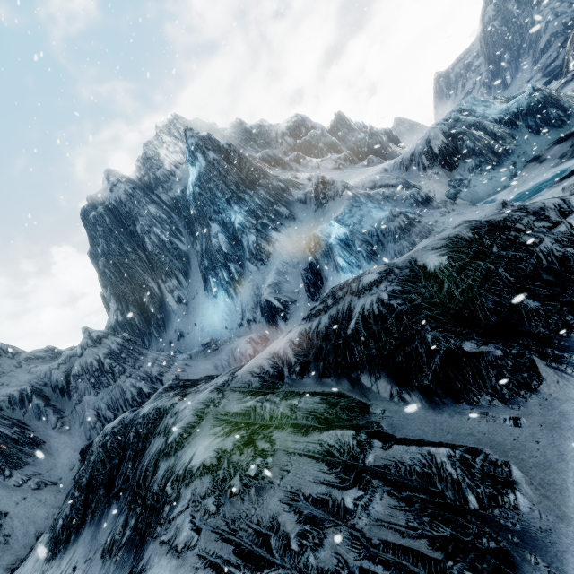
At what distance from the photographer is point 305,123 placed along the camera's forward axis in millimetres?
37594

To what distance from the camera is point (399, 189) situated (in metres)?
18.2

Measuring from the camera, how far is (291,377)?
6.29 metres

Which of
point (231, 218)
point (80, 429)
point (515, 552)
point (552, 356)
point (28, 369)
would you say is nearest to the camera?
point (515, 552)

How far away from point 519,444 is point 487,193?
16.5 m

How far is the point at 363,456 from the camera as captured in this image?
3.82m

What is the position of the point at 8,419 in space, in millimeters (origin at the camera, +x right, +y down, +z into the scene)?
(-13493, 6410, 13906)

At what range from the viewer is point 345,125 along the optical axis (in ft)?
118

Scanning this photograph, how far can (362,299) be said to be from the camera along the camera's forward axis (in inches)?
246

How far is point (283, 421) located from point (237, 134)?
4316 cm

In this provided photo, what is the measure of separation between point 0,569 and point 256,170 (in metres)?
26.4

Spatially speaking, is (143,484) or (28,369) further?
(28,369)

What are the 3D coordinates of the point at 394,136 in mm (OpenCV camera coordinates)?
(13759, -19285, 36844)

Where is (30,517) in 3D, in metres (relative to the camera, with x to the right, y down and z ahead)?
(-9.62, 8.64, 10.78)

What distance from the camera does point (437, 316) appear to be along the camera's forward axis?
5.10 m

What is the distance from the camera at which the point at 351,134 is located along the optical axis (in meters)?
35.5

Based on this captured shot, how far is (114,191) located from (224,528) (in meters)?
38.7

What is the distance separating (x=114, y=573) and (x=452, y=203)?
761 inches

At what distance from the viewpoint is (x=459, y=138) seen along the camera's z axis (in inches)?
704

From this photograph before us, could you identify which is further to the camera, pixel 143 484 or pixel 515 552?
pixel 143 484

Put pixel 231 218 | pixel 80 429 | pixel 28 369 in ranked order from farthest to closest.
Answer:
1. pixel 231 218
2. pixel 28 369
3. pixel 80 429

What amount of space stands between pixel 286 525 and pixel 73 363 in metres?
18.6

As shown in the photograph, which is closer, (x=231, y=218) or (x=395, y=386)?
(x=395, y=386)
